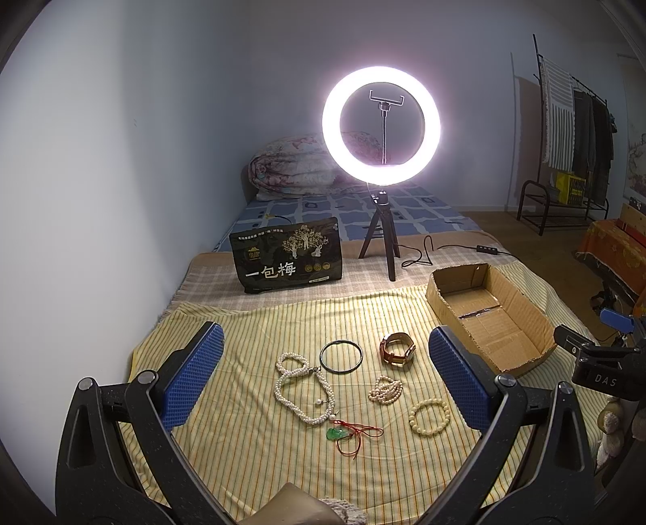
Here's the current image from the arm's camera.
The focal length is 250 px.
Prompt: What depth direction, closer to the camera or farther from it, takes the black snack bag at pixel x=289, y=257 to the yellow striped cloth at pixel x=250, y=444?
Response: Closer

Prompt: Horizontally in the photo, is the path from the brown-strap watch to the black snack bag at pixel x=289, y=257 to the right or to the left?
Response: Left

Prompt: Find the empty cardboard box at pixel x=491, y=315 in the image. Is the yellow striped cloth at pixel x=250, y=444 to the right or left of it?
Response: Left

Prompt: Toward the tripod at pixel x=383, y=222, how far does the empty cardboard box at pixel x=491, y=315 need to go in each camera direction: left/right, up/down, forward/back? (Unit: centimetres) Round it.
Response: 20cm left, 20cm up, 15cm forward

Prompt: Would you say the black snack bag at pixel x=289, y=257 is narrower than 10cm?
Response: No

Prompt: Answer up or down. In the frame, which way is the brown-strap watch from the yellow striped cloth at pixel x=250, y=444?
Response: Up

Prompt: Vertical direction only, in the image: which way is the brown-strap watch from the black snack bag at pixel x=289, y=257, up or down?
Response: Down

